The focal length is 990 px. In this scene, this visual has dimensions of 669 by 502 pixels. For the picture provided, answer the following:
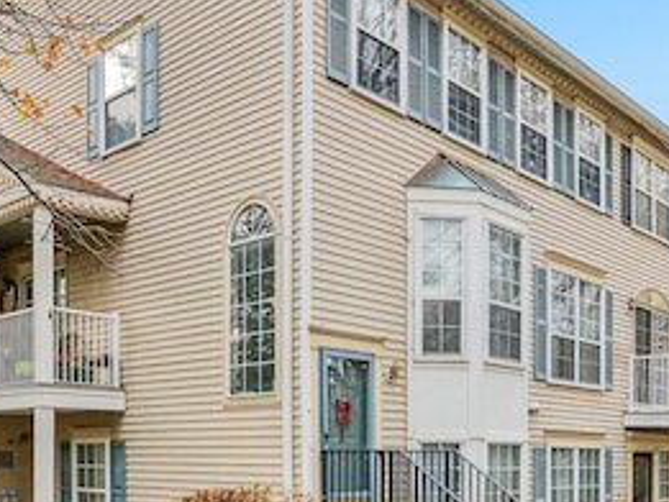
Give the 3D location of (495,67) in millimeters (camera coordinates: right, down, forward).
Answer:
(2491, -2823, 15009)

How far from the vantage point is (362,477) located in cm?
1168

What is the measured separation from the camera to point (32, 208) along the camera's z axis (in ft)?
43.2

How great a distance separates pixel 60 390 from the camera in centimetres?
1280

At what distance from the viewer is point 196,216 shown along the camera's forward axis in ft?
41.7

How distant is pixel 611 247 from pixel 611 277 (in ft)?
1.88

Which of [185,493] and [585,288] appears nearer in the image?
[185,493]

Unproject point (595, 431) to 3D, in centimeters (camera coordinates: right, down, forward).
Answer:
(446, 307, 1668)

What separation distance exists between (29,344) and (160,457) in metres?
2.37

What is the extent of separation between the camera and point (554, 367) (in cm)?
1558

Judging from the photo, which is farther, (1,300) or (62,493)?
(1,300)

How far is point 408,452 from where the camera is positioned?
11.8 meters

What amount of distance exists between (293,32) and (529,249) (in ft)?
16.5

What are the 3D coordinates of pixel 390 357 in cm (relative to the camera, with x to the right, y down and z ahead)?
(71, 132, 1230)

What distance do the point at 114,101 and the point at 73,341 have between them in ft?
11.6

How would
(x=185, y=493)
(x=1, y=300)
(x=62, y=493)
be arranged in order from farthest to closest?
(x=1, y=300) → (x=62, y=493) → (x=185, y=493)

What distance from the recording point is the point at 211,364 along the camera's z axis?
12218mm

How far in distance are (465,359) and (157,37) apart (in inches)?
239

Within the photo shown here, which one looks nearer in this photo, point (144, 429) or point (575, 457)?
point (144, 429)

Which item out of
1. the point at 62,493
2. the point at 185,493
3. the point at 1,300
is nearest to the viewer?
the point at 185,493

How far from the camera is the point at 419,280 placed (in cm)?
1277

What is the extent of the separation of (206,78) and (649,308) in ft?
35.1

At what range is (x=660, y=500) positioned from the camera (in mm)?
19014
